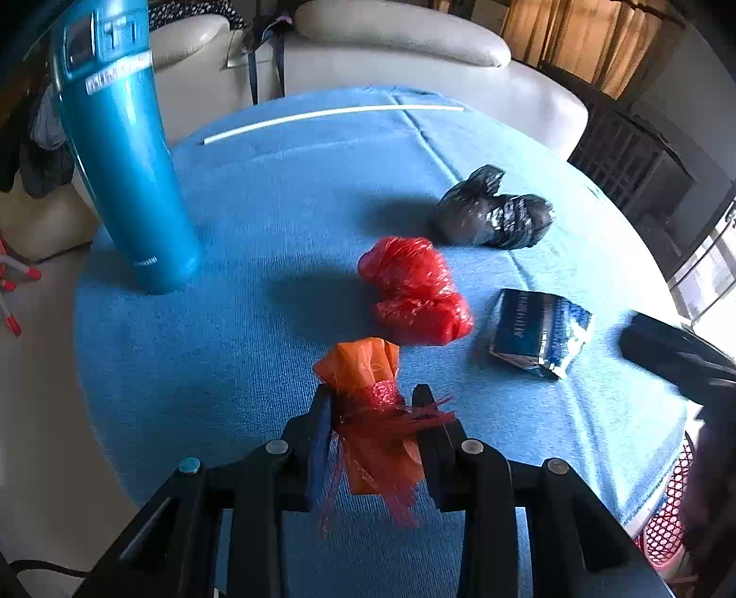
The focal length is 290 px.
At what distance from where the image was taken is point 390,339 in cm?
18.1

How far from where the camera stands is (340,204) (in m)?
0.256

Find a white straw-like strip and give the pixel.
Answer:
(332, 112)

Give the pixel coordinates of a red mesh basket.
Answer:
(669, 524)

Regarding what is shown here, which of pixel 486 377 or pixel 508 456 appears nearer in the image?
pixel 508 456

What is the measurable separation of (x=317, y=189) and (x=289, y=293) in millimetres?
128

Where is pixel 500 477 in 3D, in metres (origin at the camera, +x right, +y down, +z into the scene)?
(0.034, 0.045, 0.058)

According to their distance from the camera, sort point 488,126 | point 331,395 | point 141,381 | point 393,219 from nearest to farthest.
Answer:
1. point 331,395
2. point 141,381
3. point 393,219
4. point 488,126

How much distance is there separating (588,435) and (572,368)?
0.056 meters

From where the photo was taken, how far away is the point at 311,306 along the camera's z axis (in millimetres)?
189

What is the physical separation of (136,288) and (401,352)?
0.209 metres

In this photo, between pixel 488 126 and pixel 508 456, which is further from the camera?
pixel 488 126

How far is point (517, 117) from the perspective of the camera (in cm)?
60.1

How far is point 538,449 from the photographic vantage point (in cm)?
14.6

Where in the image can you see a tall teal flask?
[120,154]

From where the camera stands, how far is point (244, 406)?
144 millimetres

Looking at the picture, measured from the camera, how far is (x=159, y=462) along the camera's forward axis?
0.113 metres

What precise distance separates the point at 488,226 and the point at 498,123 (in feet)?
1.735

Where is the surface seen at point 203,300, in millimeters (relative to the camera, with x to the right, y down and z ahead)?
(-115, -1, 181)

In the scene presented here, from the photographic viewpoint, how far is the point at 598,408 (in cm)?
16.6

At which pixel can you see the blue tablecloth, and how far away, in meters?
[257,221], 0.233 meters

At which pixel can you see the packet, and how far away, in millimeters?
(537, 330), 171 millimeters

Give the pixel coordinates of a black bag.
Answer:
(494, 216)
